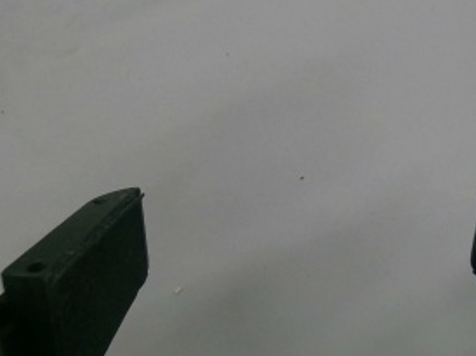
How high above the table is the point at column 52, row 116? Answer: 0 cm
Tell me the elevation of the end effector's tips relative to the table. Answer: 3 cm
